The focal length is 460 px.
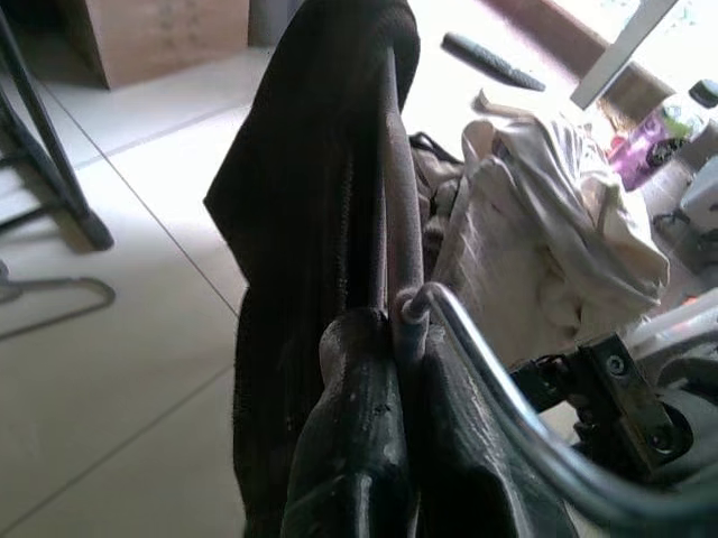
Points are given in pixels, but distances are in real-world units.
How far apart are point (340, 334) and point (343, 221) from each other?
6.7 centimetres

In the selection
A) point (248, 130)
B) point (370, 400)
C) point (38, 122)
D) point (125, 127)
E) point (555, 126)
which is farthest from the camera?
point (125, 127)

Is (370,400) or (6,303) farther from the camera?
(6,303)

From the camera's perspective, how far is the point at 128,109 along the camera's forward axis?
3.320ft

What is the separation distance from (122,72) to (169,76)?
0.374 feet

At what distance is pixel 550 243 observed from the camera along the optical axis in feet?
1.523

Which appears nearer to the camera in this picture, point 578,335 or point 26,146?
point 578,335

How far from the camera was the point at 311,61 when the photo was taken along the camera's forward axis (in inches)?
6.79

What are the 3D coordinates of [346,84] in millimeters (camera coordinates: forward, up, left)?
(157, 65, 5)

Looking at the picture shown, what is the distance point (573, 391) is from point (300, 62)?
0.576ft

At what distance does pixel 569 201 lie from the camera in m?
0.466

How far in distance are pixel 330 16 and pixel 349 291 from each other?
0.105 meters

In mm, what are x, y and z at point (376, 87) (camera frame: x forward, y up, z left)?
(147, 60, -5)

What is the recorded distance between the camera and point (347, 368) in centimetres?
7.2

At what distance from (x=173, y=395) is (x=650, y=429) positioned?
766 mm

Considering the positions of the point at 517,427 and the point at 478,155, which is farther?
the point at 478,155

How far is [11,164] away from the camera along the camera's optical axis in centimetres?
86.0

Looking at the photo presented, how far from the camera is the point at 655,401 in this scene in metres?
0.169

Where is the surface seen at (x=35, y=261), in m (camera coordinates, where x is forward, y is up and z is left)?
(0.804, 0.018, 0.581)

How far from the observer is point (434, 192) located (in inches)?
21.62

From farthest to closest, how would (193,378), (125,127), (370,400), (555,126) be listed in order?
(125,127) > (193,378) > (555,126) > (370,400)

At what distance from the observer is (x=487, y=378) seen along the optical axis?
0.250 feet

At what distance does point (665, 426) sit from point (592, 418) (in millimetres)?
26
